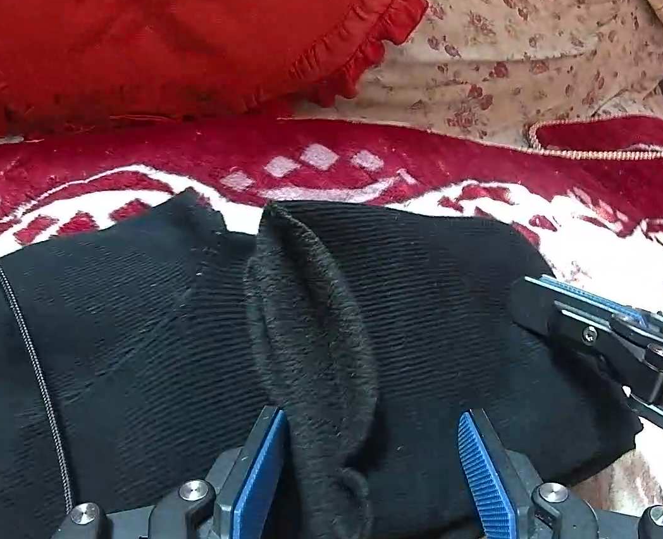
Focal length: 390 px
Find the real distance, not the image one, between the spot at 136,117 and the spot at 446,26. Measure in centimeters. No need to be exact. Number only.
35
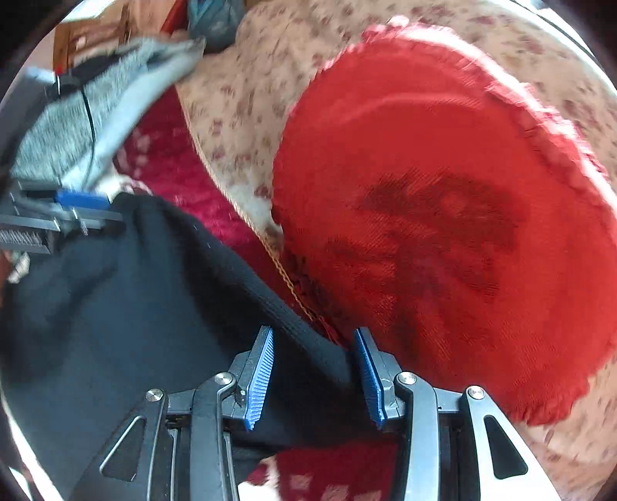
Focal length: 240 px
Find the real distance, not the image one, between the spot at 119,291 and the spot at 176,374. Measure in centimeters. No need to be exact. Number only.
8
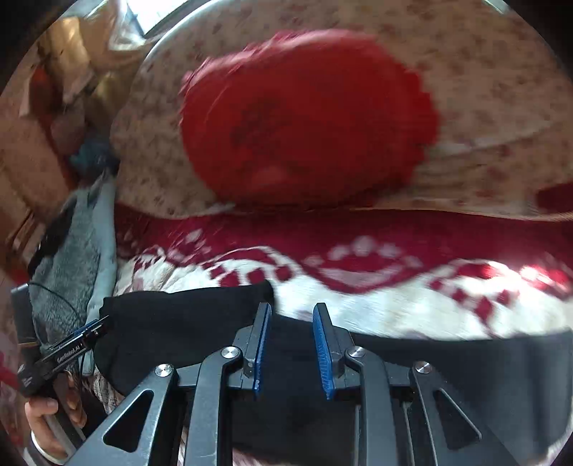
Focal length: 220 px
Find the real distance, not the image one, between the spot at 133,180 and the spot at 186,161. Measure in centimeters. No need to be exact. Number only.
26
